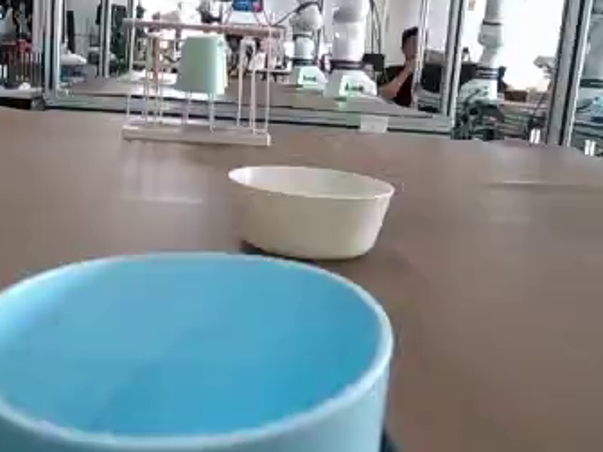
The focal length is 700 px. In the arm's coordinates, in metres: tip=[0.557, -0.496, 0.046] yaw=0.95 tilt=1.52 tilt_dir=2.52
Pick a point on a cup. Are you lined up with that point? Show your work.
Cup: pixel (178, 417)
Where the gripper would land, going straight down: (197, 418)
Gap right in the picture ~ -0.004 m
Gap up in the picture ~ -0.007 m
Picture right, in the arm's axes = (cos(yaw), sin(yaw)) = (cos(0.95), sin(0.95)) = (0.582, 0.813)
Picture up, in the arm's axes = (-sin(yaw), cos(yaw)) = (-0.813, 0.582)
Move = gap right * picture right + gap up * picture up = -0.004 * (0.582, 0.813) + (-0.007) * (-0.813, 0.582) = (0.003, -0.007) m
New position = tip + move = (0.557, -0.496) + (0.003, -0.007) = (0.560, -0.503) m
Length of the move = sqrt(0.003**2 + (-0.007)**2) = 0.008 m
Lined up (within 0.02 m)? 0.008 < 0.02, so yes
